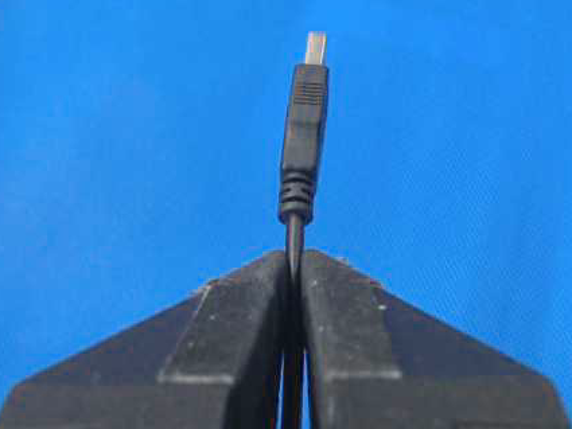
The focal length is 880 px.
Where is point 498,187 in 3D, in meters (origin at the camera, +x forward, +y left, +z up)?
(0.265, -0.065, 0.008)

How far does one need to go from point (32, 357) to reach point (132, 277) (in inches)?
1.39

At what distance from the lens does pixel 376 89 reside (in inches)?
11.15

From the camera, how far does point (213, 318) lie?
10.7 centimetres

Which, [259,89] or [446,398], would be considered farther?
[259,89]

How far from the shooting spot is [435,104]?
0.919 ft

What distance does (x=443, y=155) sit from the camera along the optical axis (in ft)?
0.888

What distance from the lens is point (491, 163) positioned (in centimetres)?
26.9

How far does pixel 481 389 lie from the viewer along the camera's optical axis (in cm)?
8.0

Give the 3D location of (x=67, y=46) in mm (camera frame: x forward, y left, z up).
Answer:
(295, 73, 56)

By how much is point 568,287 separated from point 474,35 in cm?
9.4

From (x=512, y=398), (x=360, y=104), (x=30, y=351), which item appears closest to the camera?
(x=512, y=398)

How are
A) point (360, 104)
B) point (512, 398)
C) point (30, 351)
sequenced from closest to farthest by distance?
point (512, 398) < point (30, 351) < point (360, 104)

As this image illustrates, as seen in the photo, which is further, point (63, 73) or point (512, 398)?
point (63, 73)

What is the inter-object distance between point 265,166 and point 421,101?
5.5cm

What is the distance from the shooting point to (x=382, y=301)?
11.5cm

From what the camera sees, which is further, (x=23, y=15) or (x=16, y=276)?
(x=23, y=15)

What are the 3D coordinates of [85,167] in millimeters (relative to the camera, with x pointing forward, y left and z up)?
(273, 62, 15)

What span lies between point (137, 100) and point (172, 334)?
194mm

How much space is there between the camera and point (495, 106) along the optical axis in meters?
0.279

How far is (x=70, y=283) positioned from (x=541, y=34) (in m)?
0.173

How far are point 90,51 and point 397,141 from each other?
0.107 meters

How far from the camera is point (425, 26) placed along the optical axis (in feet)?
0.970
